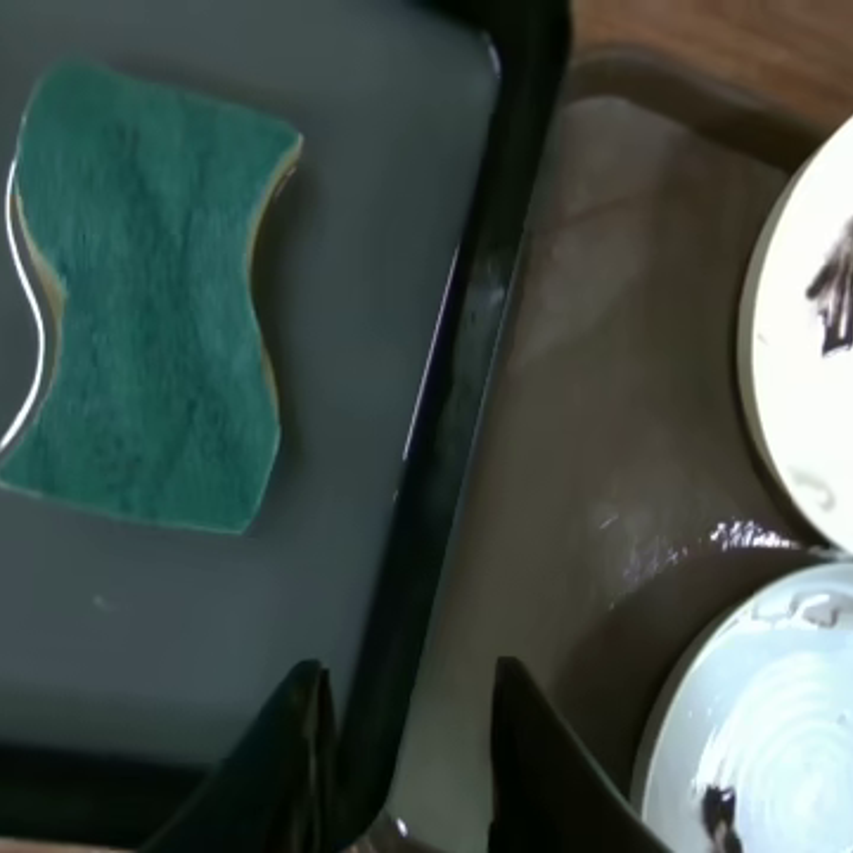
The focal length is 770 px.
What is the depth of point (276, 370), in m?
0.242
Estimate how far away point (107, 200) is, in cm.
20.0
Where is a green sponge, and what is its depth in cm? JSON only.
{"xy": [157, 164], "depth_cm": 20.4}
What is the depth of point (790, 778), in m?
0.297
